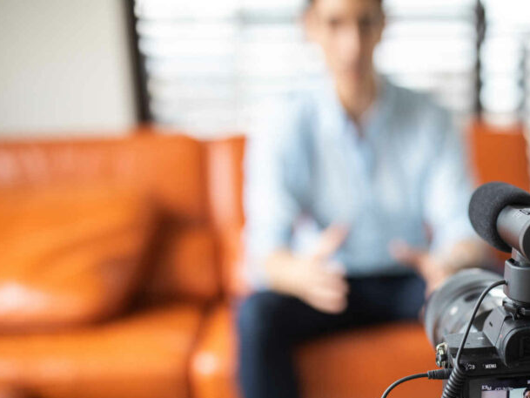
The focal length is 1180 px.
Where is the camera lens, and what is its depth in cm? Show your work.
Position in the image: (458, 303)
Endpoints: (426, 331), (493, 273)
Apparent span = √((493 - 426)² + (331 - 273)²) = 89 px
Actual span ≈ 7.2 cm
Distance = focal length · actual span / apparent span = 1180 · 7.2 / 89 = 95.5 cm
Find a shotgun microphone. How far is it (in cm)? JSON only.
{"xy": [517, 224], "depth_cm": 83.2}
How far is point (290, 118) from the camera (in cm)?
205.7
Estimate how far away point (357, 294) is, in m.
1.967
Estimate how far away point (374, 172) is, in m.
2.008
